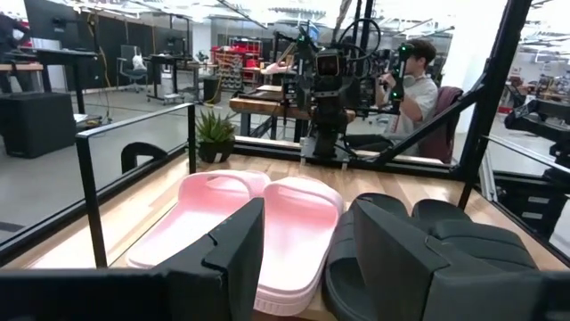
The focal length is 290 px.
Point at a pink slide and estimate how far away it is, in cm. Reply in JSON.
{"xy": [216, 191], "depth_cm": 36.3}
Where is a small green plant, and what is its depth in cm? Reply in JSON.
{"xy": [215, 127], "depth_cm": 67.6}
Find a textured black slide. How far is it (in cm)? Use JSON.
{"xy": [345, 295], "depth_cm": 24.1}
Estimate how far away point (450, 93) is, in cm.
200.4
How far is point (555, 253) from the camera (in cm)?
45.5
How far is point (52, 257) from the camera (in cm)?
35.2
